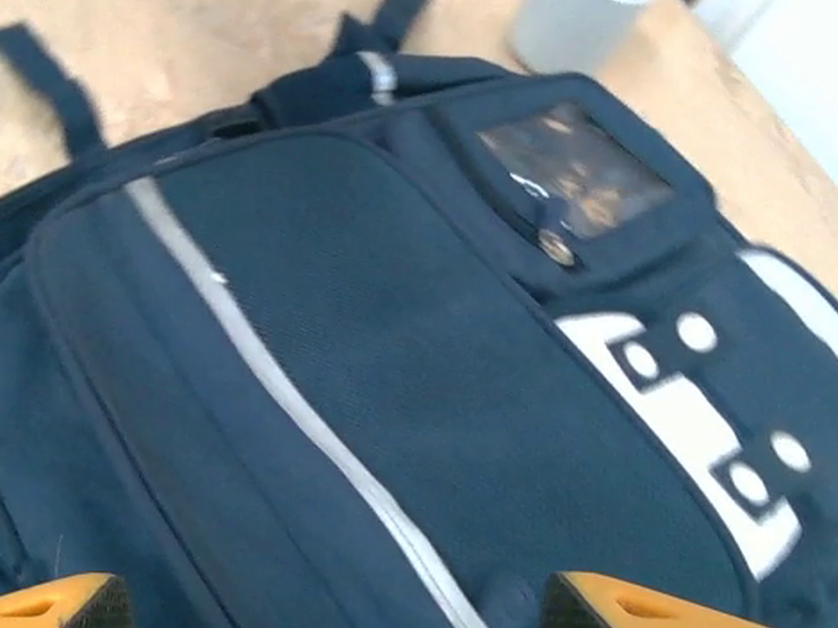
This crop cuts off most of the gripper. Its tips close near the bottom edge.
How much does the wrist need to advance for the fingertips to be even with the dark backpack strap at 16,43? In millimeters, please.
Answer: around 362 mm
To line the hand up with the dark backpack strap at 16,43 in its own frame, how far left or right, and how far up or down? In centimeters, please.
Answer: 18.5 cm to the left, 6.0 cm up
